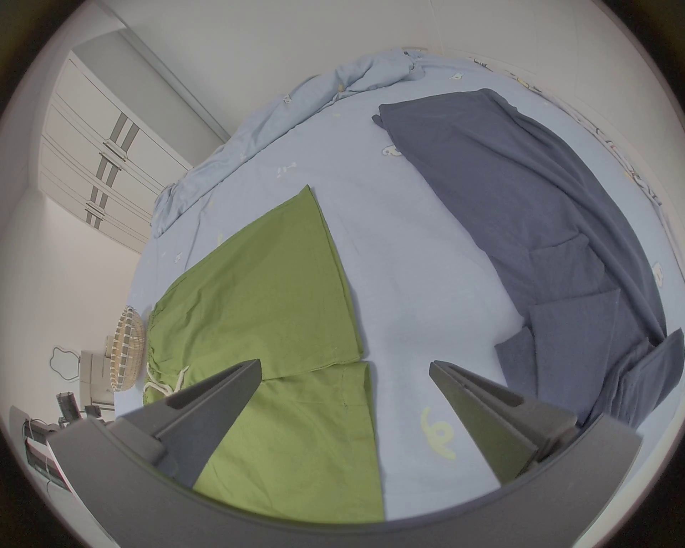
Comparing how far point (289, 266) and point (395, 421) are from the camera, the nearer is point (395, 421).
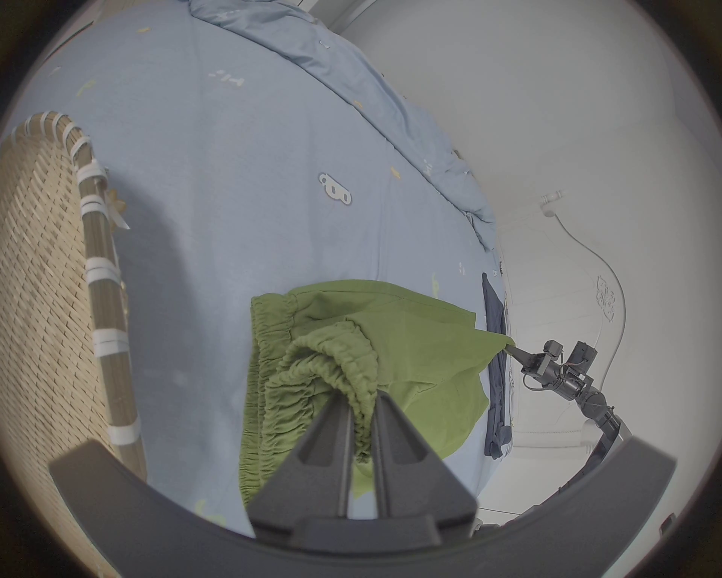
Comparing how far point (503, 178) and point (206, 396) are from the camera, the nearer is point (206, 396).
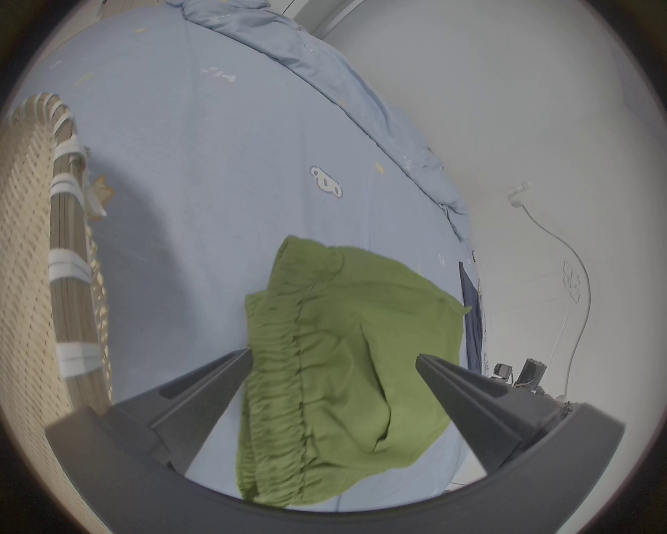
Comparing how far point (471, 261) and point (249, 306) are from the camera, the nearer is point (249, 306).
